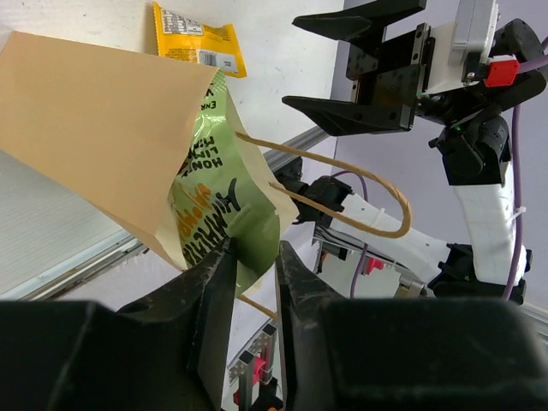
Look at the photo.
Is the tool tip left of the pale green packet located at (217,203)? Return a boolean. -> false
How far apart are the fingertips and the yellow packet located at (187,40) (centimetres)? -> about 28.9cm
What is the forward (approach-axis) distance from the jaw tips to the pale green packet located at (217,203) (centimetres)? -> about 1.6cm
